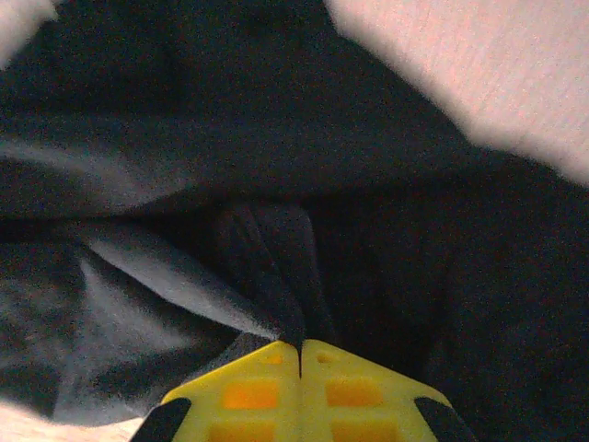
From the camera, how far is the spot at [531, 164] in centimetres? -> 22.1
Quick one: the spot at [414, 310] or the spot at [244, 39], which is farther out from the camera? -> spot at [244, 39]
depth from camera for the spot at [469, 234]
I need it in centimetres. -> 22.4
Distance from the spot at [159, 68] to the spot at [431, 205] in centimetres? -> 20.4
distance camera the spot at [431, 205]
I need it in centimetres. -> 23.1
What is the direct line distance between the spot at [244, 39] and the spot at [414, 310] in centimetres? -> 21.4
